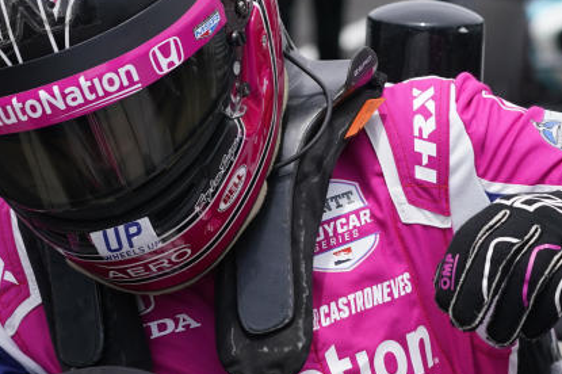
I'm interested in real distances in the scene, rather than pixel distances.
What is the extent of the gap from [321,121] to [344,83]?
60mm

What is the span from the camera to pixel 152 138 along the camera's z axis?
1894 mm

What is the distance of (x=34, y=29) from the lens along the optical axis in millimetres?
1822

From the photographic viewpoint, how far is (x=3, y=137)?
6.13ft

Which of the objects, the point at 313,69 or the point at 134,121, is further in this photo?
the point at 313,69

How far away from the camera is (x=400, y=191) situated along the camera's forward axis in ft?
6.99

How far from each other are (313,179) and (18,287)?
1.38 ft

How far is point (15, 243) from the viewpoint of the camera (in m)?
2.17

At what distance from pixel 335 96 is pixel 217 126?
0.66 ft

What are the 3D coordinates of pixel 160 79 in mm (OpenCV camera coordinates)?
(-140, -125, 1862)

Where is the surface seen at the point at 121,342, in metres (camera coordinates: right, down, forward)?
(-0.21, 0.20, 2.10)

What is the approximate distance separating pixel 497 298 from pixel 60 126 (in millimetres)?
536

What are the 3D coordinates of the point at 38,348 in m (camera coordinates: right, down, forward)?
(-0.32, 0.21, 2.12)

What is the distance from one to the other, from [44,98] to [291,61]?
52 cm

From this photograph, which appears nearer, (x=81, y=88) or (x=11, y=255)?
(x=81, y=88)

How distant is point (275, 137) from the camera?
6.88 ft

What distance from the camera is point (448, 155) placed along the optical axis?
2.13 m

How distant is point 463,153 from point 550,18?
549cm

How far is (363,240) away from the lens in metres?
2.11

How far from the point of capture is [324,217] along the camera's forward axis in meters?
2.14
